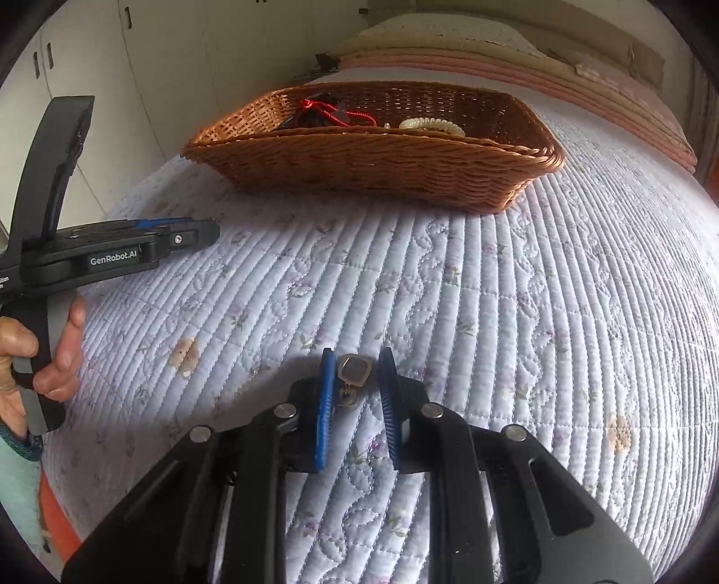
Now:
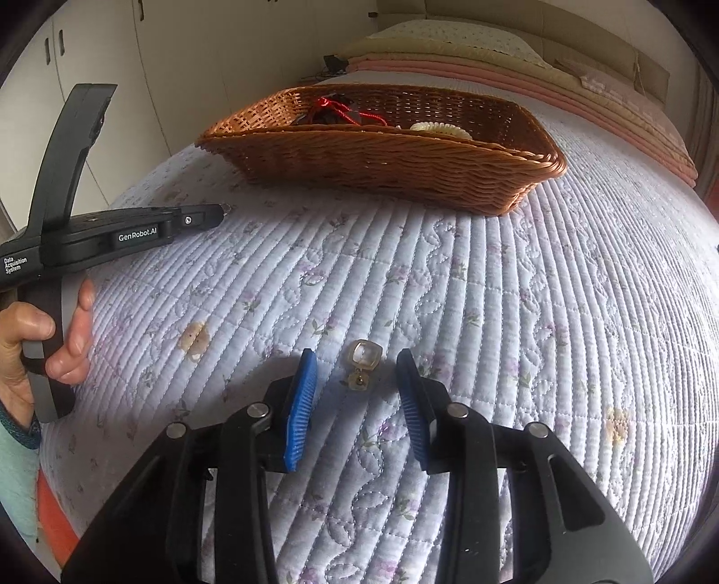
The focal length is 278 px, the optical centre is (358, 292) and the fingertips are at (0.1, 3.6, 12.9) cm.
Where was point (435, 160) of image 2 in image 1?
[424, 159]
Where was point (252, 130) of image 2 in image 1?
[237, 137]
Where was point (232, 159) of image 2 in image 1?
[218, 167]
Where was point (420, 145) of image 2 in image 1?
[408, 144]
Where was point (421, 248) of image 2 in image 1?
[412, 252]
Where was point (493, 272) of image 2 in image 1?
[489, 275]
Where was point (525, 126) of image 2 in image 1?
[520, 117]
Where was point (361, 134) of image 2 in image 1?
[347, 136]
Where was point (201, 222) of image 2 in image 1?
[192, 241]
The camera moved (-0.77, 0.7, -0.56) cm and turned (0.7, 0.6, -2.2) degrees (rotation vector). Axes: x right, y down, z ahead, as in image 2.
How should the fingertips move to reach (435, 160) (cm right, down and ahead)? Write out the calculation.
Same point in image 1: (424, 159)
Lens distortion: too large to triangulate
Depth ≈ 14.4 cm
Right of the camera ≈ 4.5 cm
Down from the camera ≈ -7.7 cm
Offset = (right, down, depth) − fingertips = (4.5, -7.7, 14.4) − (0.1, 3.6, 12.9) = (4.4, -11.3, 1.5) cm
If I closed now, would that point be between the fingertips? no
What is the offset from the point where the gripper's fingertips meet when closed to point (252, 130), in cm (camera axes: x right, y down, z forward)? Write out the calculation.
Same point in image 1: (237, 137)
Lens distortion: too large to triangulate
Depth ≈ 16.0 cm
Right of the camera ≈ -7.4 cm
Down from the camera ≈ -11.3 cm
Offset = (right, down, depth) − fingertips = (-7.4, -11.3, 16.0) − (0.1, 3.6, 12.9) = (-7.5, -14.9, 3.1) cm
If I closed now, would that point be between the fingertips? no
